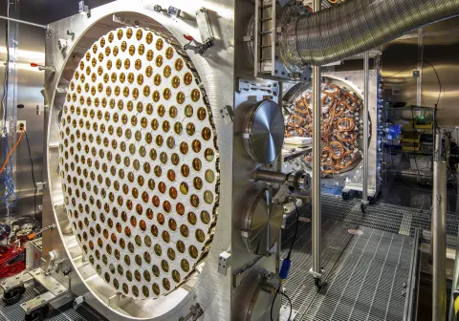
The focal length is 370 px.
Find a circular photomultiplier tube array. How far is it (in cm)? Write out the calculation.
Location: (140, 161)
Edge pixels: (128, 28), (149, 297)
Size in pixels = sqrt((149 - 128)^2 + (297 - 28)^2) = 270 px
True size: about 146.8 cm
Depth = focal length * true size / size in pixels = 370 * 146.8 / 270 = 201.2 cm
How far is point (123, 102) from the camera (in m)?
2.076
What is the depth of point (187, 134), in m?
1.785
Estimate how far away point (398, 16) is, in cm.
140.2
